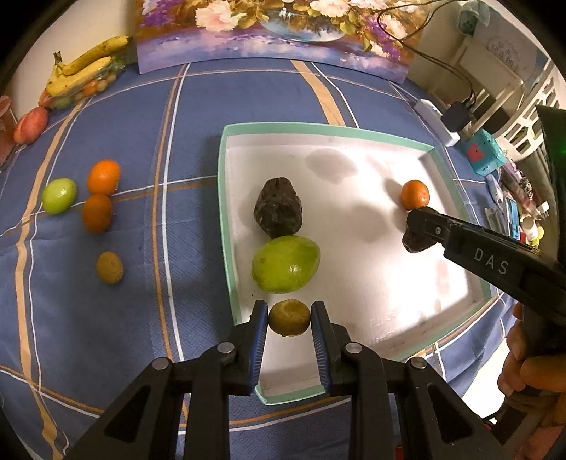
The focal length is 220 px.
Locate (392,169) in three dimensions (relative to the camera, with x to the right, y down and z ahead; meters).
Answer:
(0.134, -0.099, 0.235)

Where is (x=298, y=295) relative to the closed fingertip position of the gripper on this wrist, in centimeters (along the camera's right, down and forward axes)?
(1.0, 0.1, 3.5)

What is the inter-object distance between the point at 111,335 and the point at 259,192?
0.182 metres

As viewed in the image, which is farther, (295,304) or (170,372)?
(295,304)

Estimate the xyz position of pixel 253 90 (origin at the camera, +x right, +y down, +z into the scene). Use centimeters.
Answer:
(-4.5, -21.7, 23.6)

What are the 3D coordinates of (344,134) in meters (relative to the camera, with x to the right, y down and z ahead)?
(0.065, -0.126, 0.211)

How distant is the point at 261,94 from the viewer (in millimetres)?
235

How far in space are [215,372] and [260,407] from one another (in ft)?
0.333

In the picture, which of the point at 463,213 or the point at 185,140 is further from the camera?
the point at 463,213

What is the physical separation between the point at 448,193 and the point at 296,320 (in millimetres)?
278

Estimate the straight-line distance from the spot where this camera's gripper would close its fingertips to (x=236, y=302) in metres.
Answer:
0.034

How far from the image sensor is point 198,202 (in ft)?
0.576

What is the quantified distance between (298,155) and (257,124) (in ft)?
0.180

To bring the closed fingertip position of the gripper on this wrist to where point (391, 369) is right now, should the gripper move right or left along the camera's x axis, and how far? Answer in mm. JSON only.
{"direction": "right", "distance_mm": 41}

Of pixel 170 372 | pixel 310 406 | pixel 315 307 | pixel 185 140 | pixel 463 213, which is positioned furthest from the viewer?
pixel 463 213

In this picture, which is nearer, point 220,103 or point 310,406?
point 310,406

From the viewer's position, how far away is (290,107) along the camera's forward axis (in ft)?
0.767

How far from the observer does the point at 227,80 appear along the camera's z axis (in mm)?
238

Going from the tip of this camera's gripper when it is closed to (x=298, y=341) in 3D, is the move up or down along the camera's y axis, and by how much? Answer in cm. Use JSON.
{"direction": "down", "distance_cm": 3.6}

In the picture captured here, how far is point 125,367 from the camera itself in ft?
0.388

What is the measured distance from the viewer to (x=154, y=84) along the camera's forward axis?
0.218 metres

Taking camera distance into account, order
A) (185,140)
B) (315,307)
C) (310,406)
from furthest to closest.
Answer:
1. (185,140)
2. (310,406)
3. (315,307)

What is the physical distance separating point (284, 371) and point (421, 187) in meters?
0.223

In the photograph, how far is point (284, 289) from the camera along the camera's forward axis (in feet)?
0.450

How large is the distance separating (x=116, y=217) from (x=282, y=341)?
184 millimetres

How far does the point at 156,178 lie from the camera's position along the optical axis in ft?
0.574

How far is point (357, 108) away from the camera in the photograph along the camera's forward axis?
26.3cm
